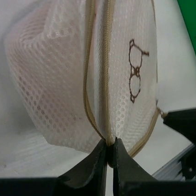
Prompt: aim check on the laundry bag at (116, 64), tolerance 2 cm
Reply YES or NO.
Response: NO

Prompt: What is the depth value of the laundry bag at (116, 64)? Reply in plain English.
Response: Its depth is about 14.0 cm.

